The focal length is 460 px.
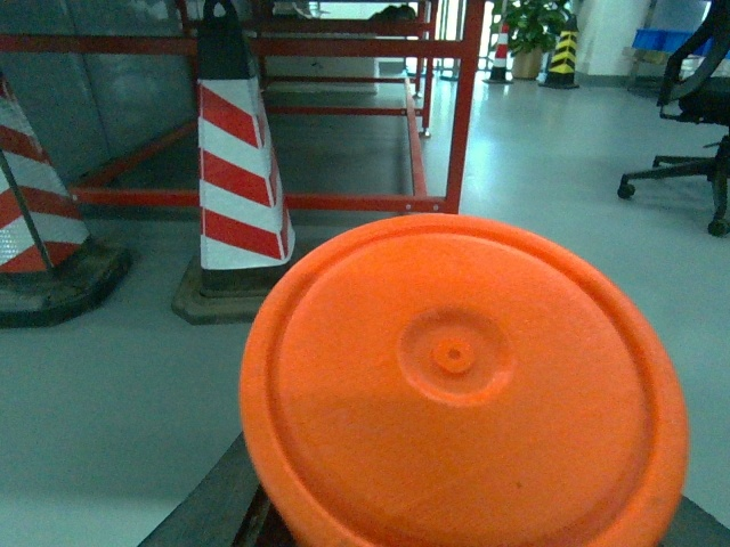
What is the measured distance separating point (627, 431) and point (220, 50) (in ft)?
3.355

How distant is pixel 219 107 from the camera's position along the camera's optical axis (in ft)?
3.078

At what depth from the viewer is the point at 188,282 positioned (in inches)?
45.51

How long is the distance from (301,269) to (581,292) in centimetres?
4.0

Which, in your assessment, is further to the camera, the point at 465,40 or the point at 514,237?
the point at 465,40

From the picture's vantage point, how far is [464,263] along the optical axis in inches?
2.56

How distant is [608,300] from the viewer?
65mm

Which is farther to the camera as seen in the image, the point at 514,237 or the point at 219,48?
the point at 219,48

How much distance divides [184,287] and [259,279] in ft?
0.656

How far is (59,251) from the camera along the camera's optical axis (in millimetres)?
1089

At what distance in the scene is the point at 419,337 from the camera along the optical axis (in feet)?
0.211

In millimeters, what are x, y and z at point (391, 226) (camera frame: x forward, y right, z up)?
(68, 3, 8)

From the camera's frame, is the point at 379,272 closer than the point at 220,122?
Yes

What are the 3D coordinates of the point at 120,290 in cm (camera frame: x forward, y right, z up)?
(118.0, -65.1, -1.8)

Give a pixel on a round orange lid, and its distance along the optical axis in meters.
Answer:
[462,389], 0.064 meters

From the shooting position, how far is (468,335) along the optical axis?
0.210 ft

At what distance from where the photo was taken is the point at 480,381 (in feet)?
0.209

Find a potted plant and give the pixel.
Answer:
(526, 30)

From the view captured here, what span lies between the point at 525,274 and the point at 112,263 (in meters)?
1.318
